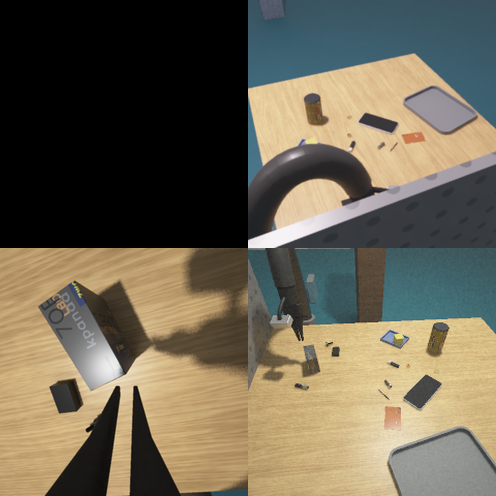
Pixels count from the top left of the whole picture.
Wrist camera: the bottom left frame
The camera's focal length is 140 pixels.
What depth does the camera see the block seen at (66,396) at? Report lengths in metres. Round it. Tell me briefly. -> It's about 0.22 meters away.
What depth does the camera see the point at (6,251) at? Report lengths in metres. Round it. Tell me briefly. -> It's about 0.20 meters away.
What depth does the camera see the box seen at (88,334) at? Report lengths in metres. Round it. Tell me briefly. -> It's about 0.13 meters away.
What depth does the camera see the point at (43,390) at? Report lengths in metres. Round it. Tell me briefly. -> It's about 0.25 meters away.
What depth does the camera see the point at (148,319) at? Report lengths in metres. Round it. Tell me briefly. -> It's about 0.18 meters away.
